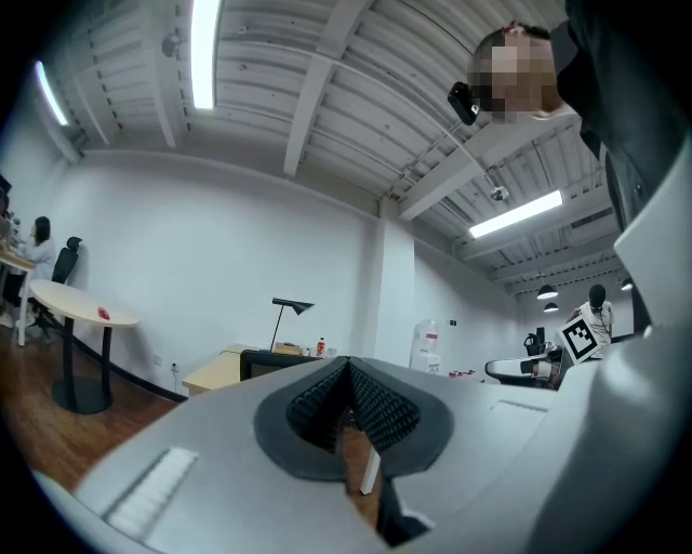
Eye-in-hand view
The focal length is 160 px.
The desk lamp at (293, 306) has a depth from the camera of 1.17 meters.
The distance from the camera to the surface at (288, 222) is 1.80 meters.
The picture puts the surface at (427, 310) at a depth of 2.40 meters.
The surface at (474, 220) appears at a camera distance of 2.35 meters.
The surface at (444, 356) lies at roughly 2.38 meters from the camera.
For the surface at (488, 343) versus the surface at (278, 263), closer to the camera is the surface at (278, 263).
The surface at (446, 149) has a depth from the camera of 1.43 meters.
